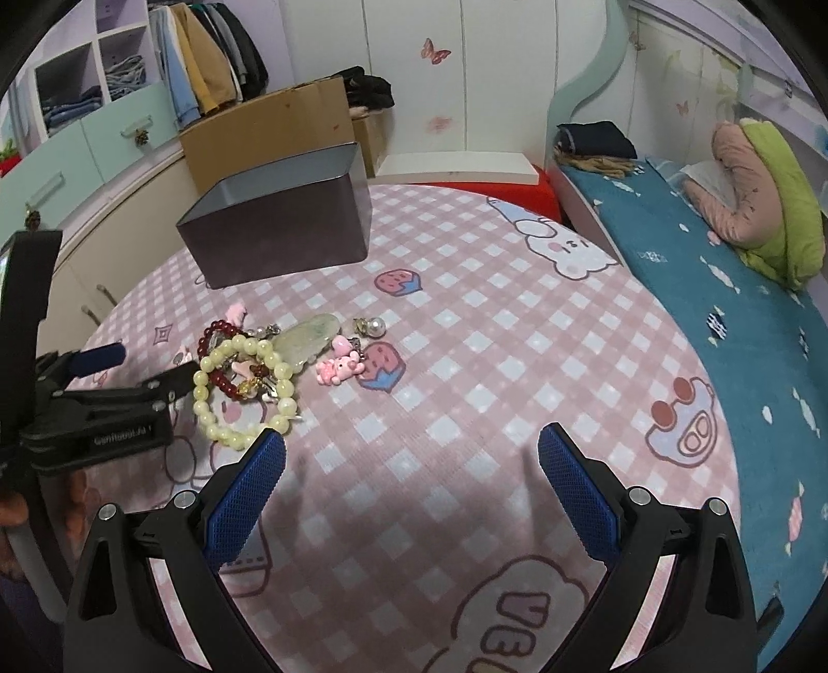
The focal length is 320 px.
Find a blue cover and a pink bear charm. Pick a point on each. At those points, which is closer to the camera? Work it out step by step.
Blue cover: at (651, 232), depth ≈ 70.9 cm
Pink bear charm: at (335, 370), depth ≈ 16.2 cm
Depths: 16.2 < 70.9
Closer: pink bear charm
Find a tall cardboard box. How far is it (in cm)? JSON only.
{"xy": [306, 117], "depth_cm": 61.3}
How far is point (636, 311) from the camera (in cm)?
17.1
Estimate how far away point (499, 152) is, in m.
1.241
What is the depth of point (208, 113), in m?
0.695
